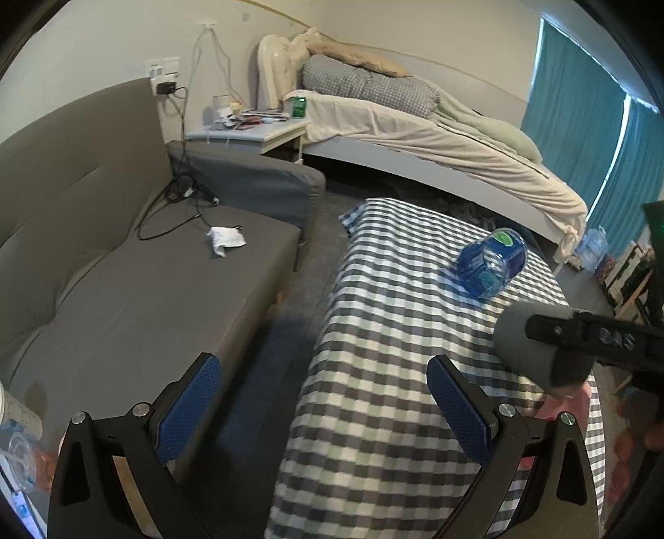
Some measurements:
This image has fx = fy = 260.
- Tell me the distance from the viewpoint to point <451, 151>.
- About 1.045 metres.
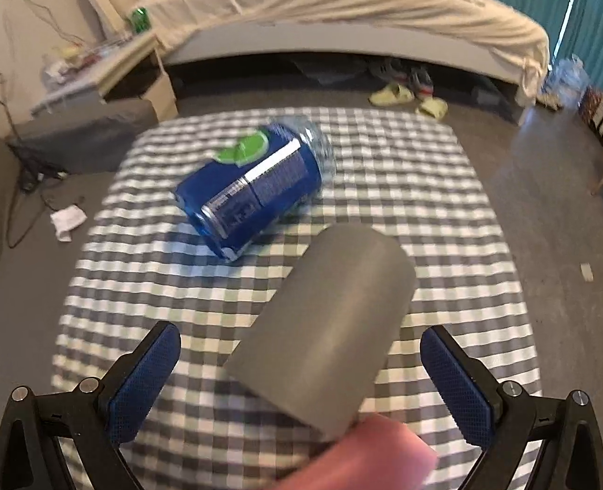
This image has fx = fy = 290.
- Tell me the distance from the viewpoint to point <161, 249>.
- About 0.216 metres.
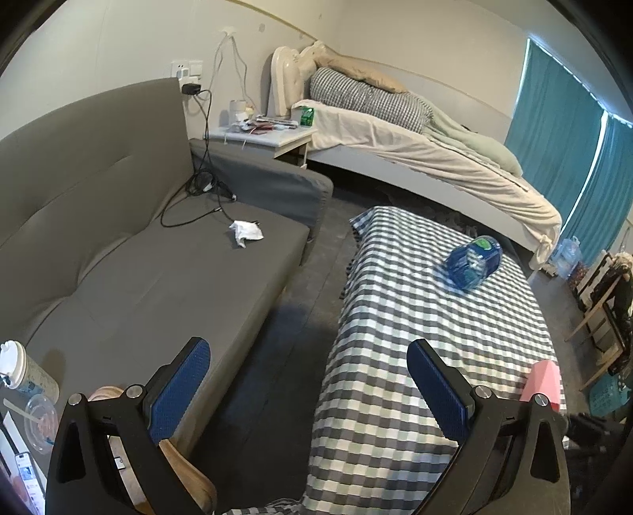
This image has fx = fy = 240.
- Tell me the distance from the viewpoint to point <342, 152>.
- About 1.273 metres.
